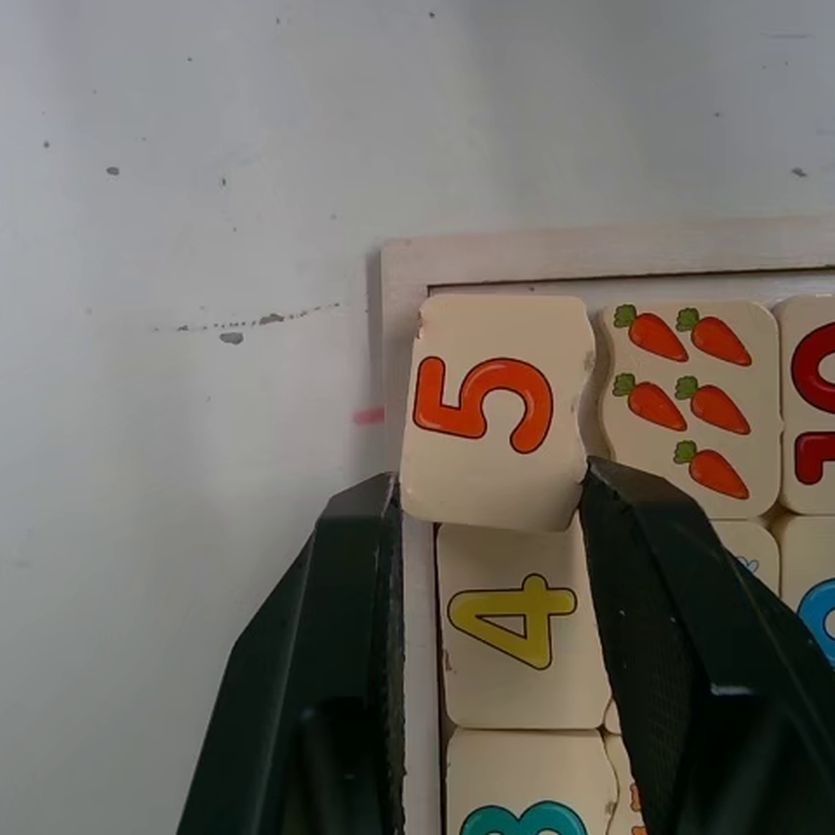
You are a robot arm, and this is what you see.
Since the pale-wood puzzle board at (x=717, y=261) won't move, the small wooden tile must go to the right in the image to meet it.
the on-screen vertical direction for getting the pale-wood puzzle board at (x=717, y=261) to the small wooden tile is down
